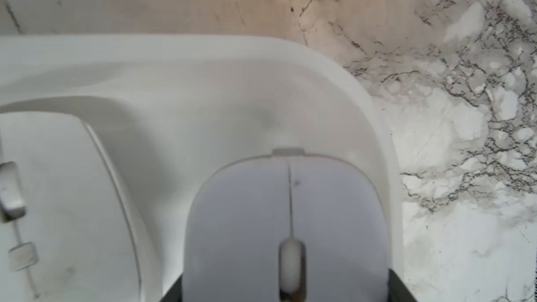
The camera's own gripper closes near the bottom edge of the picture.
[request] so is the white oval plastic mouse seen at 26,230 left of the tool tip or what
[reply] yep
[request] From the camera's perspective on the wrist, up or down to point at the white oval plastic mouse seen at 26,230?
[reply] up
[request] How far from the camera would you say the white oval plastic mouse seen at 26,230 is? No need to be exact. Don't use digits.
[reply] ten centimetres
